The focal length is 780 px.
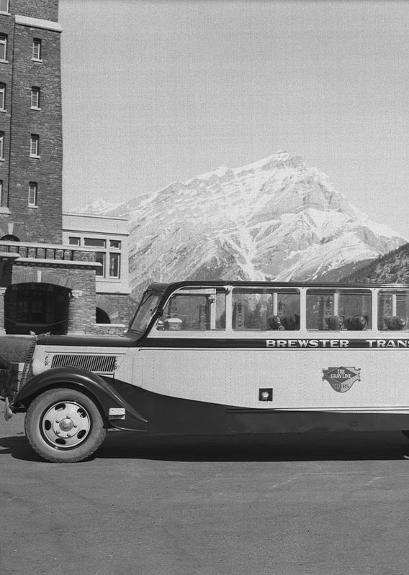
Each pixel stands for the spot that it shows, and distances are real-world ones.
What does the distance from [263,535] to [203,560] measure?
813 millimetres

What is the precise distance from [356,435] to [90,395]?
16.2ft

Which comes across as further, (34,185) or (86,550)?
(34,185)

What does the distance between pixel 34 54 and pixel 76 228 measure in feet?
36.5

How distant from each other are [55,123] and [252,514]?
42133 millimetres

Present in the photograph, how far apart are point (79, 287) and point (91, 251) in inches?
88.9

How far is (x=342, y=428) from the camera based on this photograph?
9.75 m

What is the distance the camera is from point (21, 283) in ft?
124

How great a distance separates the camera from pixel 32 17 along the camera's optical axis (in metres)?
45.8

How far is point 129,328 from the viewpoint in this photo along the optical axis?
10914 mm

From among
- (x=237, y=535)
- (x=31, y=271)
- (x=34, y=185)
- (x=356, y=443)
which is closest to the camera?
(x=237, y=535)

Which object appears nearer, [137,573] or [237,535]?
[137,573]

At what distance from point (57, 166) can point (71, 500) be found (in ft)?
134

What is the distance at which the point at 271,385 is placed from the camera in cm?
975

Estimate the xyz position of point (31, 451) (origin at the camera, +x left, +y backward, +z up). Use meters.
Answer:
(2.27, -10.18, -2.16)

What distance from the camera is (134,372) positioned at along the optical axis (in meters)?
9.70

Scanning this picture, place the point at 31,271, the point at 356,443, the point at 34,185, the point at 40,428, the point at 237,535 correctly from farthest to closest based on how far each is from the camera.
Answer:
the point at 34,185
the point at 31,271
the point at 356,443
the point at 40,428
the point at 237,535

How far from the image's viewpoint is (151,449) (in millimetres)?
10602

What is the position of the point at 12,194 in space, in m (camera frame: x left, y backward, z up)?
(10.98, -44.41, 5.34)

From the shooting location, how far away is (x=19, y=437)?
1163 cm

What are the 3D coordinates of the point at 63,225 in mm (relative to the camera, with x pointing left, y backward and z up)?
(9229, -50875, 4084)

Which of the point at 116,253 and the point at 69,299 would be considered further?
the point at 116,253

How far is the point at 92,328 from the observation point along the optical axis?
37781 millimetres
